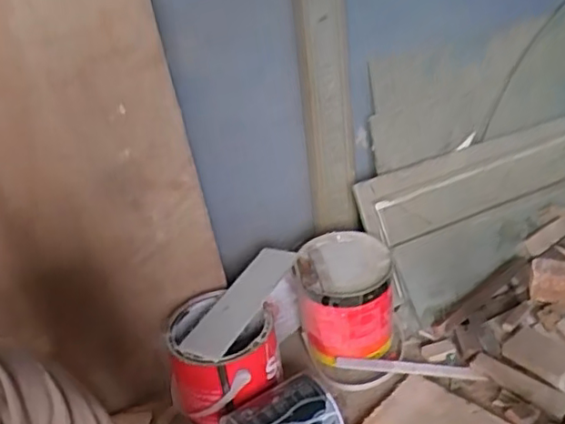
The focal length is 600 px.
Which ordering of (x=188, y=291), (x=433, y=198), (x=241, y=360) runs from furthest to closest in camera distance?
1. (x=433, y=198)
2. (x=188, y=291)
3. (x=241, y=360)

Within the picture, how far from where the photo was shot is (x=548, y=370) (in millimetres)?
863

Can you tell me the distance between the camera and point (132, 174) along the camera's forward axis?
817 millimetres

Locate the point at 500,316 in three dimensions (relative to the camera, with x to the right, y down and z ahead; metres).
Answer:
(0.362, 0.173, 0.984)

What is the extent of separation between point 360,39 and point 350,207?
0.940 feet

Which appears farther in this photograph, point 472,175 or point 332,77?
point 472,175

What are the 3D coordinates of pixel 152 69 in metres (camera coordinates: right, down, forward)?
(-0.189, -0.207, 0.867)

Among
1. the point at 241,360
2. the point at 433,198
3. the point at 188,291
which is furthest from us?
the point at 433,198

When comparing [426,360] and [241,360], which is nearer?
[241,360]

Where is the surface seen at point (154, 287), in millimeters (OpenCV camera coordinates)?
(-191, 113, 896)

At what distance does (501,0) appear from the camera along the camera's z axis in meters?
1.081

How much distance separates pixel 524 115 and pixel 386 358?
1.759ft

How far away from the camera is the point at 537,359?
883 millimetres

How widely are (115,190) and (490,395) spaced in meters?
0.609

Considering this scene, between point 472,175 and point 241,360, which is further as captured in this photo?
point 472,175

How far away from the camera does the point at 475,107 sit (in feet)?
3.608

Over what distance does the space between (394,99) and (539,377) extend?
50.3 centimetres

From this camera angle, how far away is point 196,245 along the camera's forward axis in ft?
2.921

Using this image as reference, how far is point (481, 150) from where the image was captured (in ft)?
3.560

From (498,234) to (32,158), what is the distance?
0.758 m

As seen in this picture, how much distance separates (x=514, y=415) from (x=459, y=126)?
518 mm

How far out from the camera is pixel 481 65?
110.5 centimetres

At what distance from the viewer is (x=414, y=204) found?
39.93 inches
